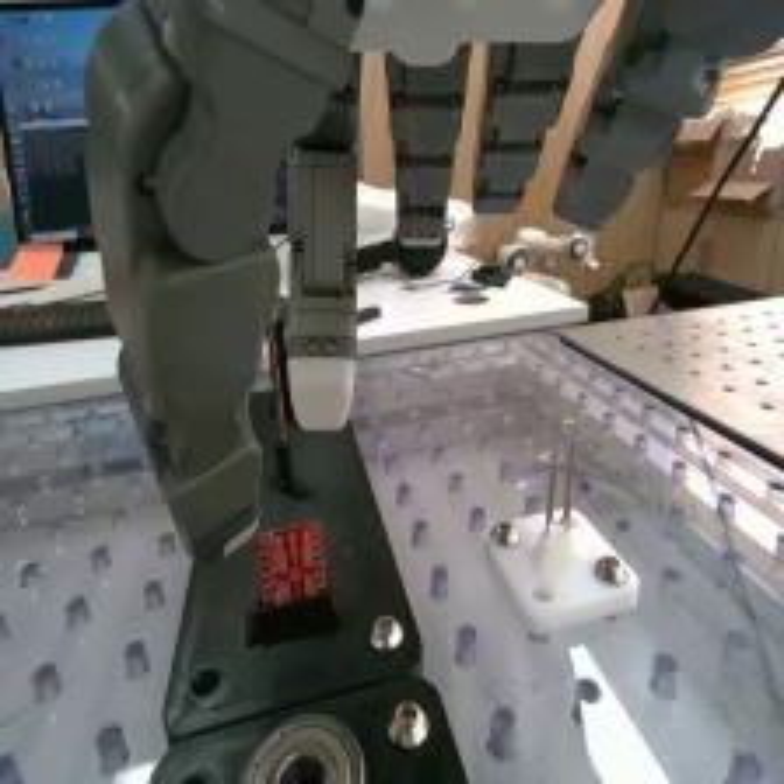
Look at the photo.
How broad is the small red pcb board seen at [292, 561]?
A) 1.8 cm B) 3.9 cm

A

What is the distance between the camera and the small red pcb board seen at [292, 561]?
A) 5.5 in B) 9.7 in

A

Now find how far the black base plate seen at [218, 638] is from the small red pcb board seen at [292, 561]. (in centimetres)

2.6 cm.

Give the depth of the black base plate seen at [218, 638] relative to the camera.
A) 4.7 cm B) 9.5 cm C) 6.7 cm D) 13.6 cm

D

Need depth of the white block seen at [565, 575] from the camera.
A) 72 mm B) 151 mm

B

